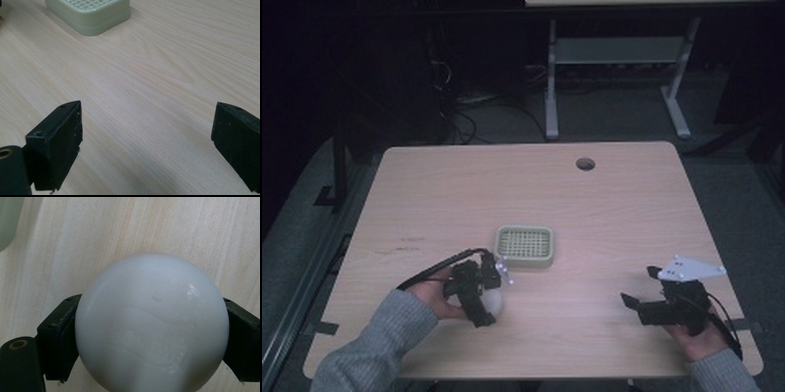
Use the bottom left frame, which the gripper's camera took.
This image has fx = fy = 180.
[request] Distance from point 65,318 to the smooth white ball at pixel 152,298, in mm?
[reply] About 37 mm, straight-line.
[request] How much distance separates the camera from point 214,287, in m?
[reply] About 0.071 m.
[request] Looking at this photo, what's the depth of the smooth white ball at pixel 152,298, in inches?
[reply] Somewhere near 2.5 in.
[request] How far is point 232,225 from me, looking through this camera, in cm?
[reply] 10.9 cm from the camera.
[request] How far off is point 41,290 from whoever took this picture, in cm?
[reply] I'd estimate 11.3 cm.
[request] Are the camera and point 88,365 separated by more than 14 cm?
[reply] No.
